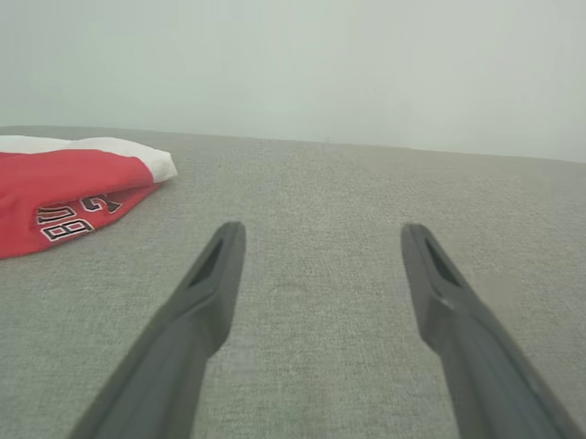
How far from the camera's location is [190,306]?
80mm

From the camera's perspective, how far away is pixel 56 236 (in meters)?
0.24

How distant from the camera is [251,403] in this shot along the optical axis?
0.589ft

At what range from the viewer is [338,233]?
282 millimetres

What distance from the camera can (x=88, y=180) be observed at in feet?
0.86

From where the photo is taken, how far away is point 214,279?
3.44 inches

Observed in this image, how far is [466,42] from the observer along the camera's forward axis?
0.57 metres

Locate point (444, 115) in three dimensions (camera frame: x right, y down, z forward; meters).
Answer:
(0.249, -0.171, 0.626)

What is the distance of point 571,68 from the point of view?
0.59m

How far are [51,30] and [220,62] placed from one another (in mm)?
226

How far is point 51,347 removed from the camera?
194 mm

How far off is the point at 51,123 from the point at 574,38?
807 millimetres

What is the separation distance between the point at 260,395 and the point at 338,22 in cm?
51.6

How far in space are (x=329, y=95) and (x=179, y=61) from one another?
22.3 cm

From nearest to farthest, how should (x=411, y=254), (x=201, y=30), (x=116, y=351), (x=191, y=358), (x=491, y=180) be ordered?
(x=191, y=358), (x=411, y=254), (x=116, y=351), (x=491, y=180), (x=201, y=30)

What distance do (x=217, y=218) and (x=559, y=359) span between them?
23.3 cm

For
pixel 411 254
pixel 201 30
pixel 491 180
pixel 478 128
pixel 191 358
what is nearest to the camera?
pixel 191 358

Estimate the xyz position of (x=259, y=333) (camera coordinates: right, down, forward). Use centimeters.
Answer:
(-1.8, 6.1, 20.8)

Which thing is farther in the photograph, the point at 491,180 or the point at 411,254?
the point at 491,180

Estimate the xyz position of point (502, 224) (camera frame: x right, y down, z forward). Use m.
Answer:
(0.174, 0.004, 0.313)

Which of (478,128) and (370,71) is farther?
(478,128)

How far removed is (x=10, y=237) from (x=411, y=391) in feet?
0.80

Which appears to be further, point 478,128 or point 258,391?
point 478,128
